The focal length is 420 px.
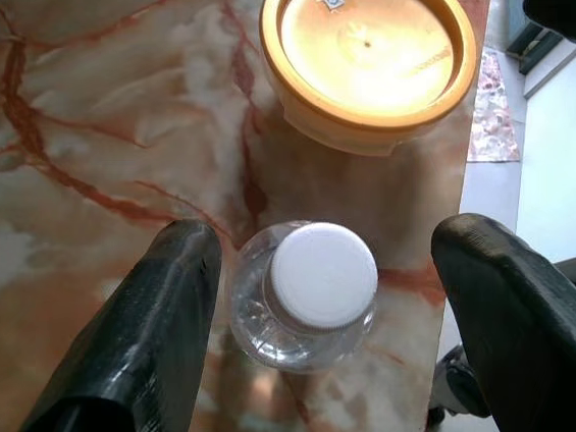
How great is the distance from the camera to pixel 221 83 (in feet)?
0.932

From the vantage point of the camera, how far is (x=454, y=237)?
3.65 inches

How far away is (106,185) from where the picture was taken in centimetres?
25.1

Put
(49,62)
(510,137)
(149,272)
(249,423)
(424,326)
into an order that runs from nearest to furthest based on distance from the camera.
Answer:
1. (149,272)
2. (249,423)
3. (424,326)
4. (49,62)
5. (510,137)

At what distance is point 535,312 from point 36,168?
0.271 metres

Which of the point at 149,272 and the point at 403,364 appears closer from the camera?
the point at 149,272

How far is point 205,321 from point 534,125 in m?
1.308

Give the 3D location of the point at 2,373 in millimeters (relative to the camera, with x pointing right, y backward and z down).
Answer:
(-146, -214, 80)

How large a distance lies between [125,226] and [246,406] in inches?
4.81

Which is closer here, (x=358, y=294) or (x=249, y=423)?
(x=358, y=294)

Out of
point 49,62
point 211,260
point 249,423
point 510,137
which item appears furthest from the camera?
point 510,137

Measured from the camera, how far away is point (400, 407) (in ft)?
0.743

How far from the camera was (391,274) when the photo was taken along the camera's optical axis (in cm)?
25.1

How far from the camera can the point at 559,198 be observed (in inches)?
37.57

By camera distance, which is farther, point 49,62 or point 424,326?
point 49,62

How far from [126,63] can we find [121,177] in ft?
0.279

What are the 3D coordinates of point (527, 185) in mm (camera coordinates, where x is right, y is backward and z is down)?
(650, -1097, -82)

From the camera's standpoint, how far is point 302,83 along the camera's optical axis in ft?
0.719

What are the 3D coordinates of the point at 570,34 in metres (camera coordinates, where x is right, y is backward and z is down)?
(0.155, -0.223, -0.100)

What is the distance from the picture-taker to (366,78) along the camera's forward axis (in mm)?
234

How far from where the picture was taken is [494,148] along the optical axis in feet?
3.793

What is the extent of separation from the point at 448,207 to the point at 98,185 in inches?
8.72
